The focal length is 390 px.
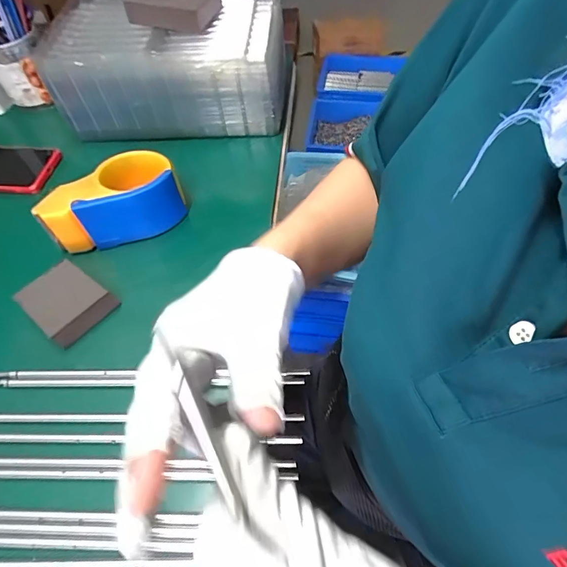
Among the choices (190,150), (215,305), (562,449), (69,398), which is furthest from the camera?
(190,150)

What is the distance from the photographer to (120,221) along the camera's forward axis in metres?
0.409

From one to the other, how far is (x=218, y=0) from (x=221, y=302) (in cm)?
48.9

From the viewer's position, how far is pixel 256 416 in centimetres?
15.4

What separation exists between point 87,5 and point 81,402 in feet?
1.645

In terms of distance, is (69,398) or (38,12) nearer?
(69,398)

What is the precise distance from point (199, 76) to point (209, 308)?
364 mm

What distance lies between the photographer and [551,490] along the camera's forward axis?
146mm

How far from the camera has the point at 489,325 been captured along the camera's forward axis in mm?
172

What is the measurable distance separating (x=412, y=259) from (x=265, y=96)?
0.360 m

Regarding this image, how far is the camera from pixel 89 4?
1.699 feet

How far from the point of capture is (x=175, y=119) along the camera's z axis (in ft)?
1.661

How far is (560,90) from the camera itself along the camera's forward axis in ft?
0.437

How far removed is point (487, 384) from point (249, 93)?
43.2 cm

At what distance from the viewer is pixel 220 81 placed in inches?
18.39

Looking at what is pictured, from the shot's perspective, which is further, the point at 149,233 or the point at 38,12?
the point at 38,12

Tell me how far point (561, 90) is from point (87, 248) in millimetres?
421

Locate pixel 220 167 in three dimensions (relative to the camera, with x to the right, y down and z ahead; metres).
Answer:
(-0.085, -0.156, 0.534)

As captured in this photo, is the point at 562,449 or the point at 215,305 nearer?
the point at 562,449

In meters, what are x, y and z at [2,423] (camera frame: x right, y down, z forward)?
(-0.229, 0.114, 0.322)

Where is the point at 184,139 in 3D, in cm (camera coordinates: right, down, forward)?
(-13.1, -19.0, 52.7)

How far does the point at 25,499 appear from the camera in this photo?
0.288 m

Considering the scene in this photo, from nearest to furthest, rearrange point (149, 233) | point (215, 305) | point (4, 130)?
point (215, 305)
point (149, 233)
point (4, 130)
